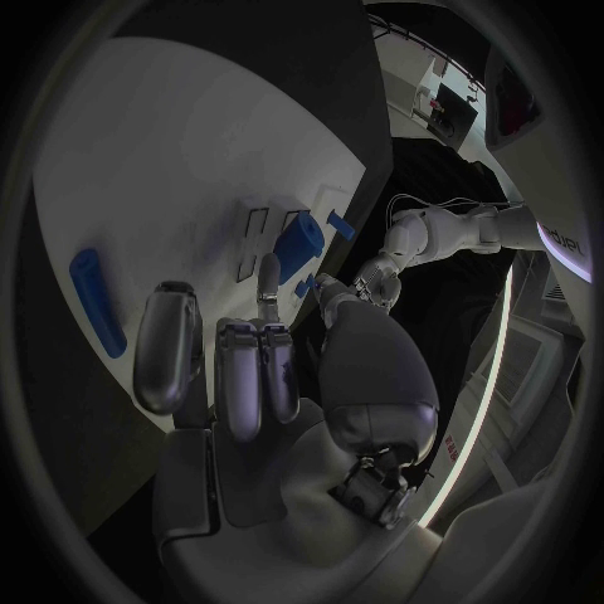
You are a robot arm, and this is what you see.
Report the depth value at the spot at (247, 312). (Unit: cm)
21.0 cm.
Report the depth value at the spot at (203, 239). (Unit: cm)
9.9 cm.
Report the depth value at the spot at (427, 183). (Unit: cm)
89.7 cm.
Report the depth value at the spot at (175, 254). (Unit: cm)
8.7 cm.
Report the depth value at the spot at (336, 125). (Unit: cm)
13.8 cm.
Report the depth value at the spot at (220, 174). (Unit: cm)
8.3 cm.
